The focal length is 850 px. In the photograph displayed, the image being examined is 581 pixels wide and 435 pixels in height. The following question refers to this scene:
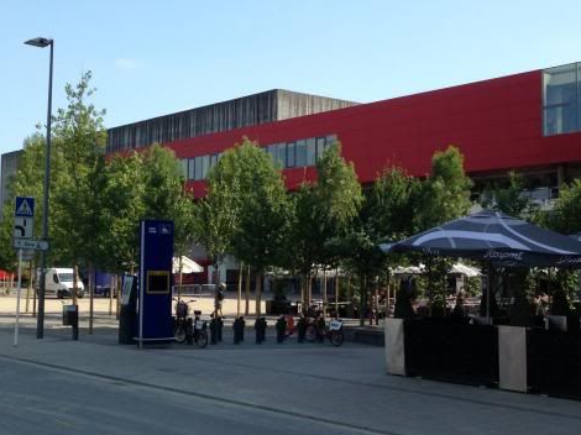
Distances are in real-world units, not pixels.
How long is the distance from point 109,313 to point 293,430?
3137 centimetres

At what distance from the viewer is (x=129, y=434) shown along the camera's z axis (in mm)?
10320

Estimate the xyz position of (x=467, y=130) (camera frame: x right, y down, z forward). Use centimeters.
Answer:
(1065, -527, 5192)

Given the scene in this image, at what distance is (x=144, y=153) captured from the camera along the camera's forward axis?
5933 cm

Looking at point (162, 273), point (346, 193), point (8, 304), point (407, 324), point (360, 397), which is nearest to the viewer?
point (360, 397)

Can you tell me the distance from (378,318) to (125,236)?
1158cm

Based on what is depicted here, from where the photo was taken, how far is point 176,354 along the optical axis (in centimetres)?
2130

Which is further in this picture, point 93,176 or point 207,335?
point 93,176

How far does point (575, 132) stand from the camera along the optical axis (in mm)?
46861

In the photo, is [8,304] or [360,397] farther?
[8,304]

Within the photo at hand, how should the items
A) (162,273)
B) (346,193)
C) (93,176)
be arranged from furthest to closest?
(346,193)
(93,176)
(162,273)

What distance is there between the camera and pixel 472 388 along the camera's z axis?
15517mm

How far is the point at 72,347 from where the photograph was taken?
73.3 feet

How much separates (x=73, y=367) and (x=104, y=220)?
41.5 ft

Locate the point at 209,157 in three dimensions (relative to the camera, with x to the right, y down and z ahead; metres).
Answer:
(-7.37, -5.45, 76.80)

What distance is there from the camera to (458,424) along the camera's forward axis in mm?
11913

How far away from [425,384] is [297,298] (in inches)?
1789

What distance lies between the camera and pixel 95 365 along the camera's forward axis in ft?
60.1

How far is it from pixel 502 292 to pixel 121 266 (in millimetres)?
14177

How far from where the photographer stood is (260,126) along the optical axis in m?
69.4

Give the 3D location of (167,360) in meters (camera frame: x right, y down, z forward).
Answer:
(-2.85, 3.30, 19.62)

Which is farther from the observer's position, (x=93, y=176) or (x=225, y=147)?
(x=225, y=147)

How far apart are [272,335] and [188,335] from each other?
5.49m
